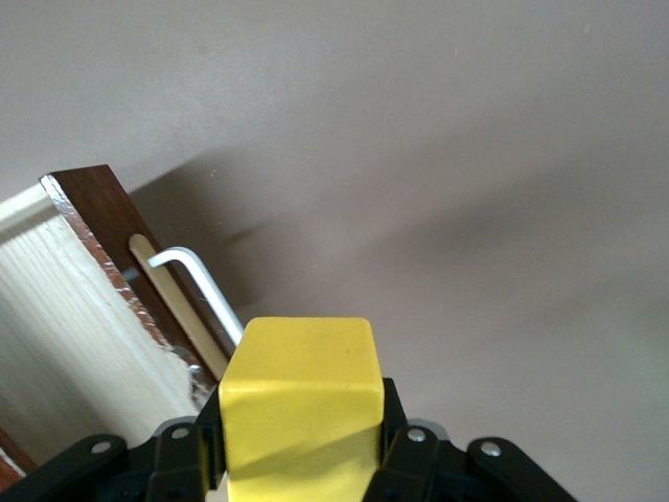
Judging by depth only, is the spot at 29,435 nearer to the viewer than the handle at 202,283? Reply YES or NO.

NO

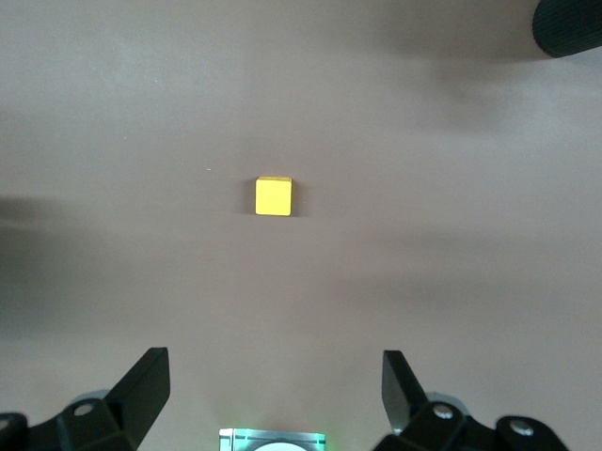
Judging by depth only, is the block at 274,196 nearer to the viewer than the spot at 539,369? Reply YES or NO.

YES

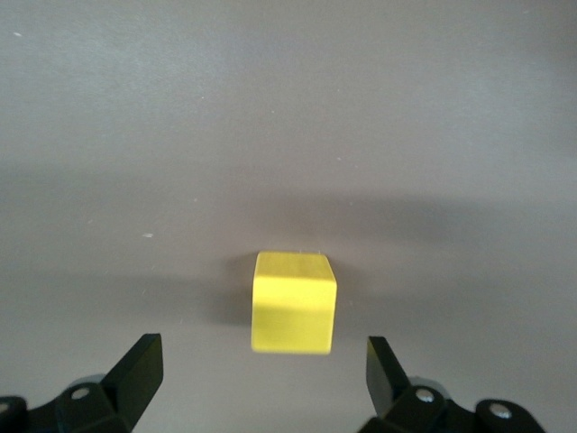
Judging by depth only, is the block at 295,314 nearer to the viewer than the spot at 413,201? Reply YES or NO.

YES

